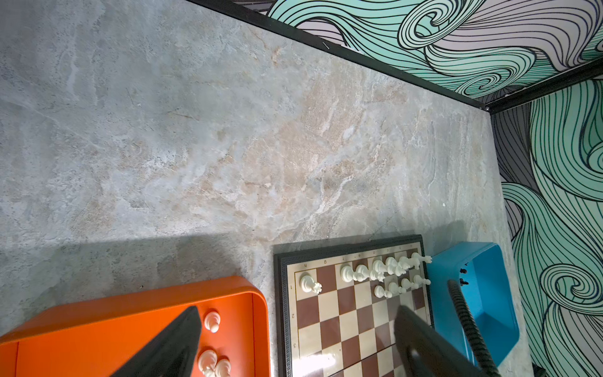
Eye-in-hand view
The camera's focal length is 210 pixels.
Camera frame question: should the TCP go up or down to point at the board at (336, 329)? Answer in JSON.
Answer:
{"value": "down"}
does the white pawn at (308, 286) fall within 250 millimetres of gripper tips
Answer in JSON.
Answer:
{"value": true}
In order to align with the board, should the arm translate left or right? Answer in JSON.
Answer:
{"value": "right"}
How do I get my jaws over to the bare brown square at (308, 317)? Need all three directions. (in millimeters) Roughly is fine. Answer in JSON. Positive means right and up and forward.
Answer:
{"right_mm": 16, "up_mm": -158, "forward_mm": 109}
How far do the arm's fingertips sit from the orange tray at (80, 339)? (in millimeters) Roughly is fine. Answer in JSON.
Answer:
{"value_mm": 210}
